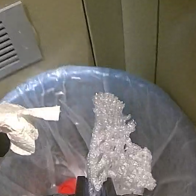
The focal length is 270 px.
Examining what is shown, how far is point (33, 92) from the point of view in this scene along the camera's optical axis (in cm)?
31.9

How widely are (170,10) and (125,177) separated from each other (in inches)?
5.63

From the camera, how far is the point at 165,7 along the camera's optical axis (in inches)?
8.59

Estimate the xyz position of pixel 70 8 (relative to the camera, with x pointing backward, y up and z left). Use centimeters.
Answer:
(-27.5, 9.3, 2.8)

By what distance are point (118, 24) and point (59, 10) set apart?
0.080 metres

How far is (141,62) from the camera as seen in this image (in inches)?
12.84

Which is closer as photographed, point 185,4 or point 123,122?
point 123,122

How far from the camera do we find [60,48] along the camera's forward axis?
12.12 inches

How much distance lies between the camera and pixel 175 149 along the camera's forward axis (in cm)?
26.5

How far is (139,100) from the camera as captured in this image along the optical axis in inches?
12.02

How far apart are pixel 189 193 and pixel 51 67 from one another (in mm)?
205

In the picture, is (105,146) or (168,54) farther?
(168,54)

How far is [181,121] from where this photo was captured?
0.855ft

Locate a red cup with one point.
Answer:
(67,187)

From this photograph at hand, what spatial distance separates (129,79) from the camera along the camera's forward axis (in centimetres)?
30.3

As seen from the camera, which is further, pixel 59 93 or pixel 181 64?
pixel 59 93

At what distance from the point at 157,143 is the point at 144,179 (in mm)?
167

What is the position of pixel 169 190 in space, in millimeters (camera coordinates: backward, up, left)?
(-261, -92, -72)
